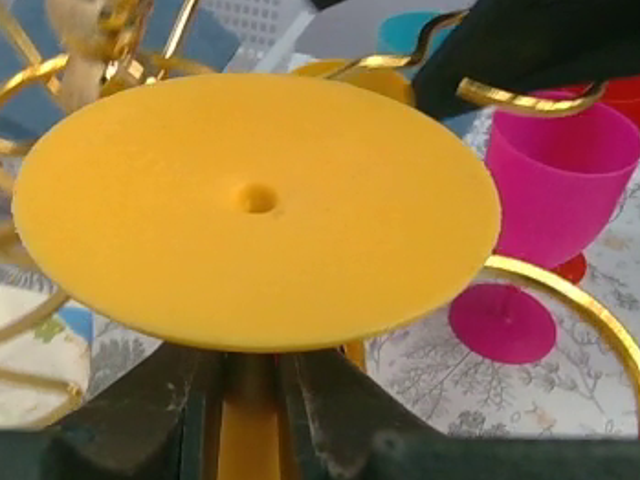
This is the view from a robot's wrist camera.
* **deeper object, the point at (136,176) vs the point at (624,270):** The point at (624,270)
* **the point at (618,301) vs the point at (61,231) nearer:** The point at (61,231)
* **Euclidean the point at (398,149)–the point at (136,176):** 4 cm
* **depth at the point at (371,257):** 10 cm
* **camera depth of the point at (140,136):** 12 cm
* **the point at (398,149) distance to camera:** 12 cm
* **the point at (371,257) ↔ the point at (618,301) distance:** 50 cm
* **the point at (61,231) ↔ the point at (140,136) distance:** 3 cm
